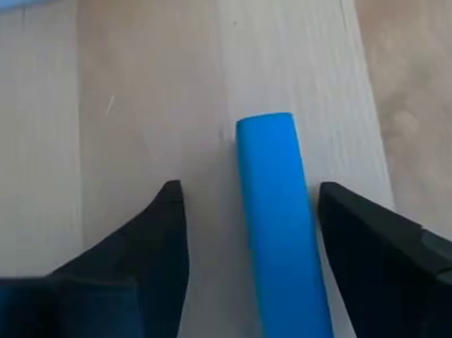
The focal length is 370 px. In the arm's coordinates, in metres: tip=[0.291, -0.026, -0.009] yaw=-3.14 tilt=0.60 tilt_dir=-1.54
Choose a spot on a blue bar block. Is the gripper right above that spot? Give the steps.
Blue bar block: pixel (287, 268)
Going straight down, the gripper lands at: (252, 208)
Offset right in the image ≈ 0.007 m
Offset up in the image ≈ -0.015 m
Image right, in the arm's axes = (cos(yaw), sin(yaw)) = (cos(-3.14), sin(-3.14)) = (-1.000, -0.002)
Image up, in the arm's axes = (-sin(yaw), cos(yaw)) = (0.002, -1.000)
Move = offset right × image right + offset up × image up = 0.007 × (-1.000, -0.002) + (-0.015) × (0.002, -1.000) = (-0.007, 0.015) m
New position = tip + move = (0.291, -0.026) + (-0.007, 0.015) = (0.284, -0.011) m
Length of the move = √((-0.007)² + 0.015²) = 0.017 m
Lined up (within 0.02 m)? 0.017 < 0.02, so yes
